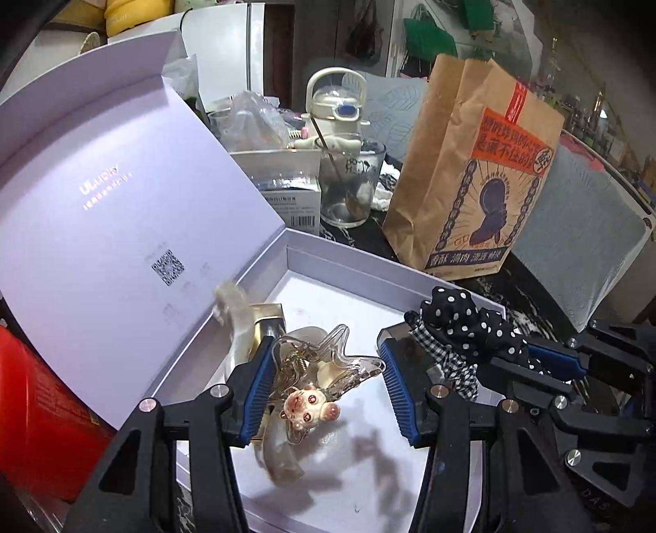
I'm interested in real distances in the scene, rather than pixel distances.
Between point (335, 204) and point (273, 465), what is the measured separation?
1.017ft

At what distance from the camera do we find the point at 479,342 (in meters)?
0.099

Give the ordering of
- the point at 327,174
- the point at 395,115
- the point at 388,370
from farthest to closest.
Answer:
the point at 395,115
the point at 327,174
the point at 388,370

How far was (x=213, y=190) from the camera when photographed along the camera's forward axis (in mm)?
183

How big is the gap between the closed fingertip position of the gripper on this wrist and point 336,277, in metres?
0.125

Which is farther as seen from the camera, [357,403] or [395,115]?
[395,115]

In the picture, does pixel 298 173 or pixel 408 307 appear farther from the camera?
pixel 298 173

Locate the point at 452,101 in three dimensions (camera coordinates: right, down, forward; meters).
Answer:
(0.102, -0.143, 0.149)

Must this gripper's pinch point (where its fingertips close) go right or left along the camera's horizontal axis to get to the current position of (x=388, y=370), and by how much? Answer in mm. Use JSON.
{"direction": "right", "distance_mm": 27}

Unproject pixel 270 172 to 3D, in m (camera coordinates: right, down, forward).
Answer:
(-0.063, -0.118, 0.261)

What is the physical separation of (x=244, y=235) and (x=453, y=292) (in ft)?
0.531

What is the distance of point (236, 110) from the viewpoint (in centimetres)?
25.7

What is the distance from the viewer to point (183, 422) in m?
0.063

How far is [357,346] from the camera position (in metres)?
0.218

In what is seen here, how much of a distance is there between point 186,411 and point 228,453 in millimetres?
25

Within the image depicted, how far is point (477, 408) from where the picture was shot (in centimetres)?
6.8

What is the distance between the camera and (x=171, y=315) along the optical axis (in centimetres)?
14.4

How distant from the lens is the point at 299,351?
115 millimetres

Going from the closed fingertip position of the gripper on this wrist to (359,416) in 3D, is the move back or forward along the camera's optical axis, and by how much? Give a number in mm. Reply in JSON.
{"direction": "forward", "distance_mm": 46}

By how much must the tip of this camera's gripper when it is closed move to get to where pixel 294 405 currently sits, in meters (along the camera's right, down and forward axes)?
(-0.013, 0.017, -0.038)

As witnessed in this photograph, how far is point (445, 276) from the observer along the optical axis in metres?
0.267

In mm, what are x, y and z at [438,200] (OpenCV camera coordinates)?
(99, -68, 200)

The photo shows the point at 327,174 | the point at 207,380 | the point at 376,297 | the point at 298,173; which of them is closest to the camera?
the point at 207,380

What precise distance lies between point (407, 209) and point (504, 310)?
144 millimetres

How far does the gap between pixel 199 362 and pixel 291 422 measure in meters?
0.108

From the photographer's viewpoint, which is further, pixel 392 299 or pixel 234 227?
pixel 392 299

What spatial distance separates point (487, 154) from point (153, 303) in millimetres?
276
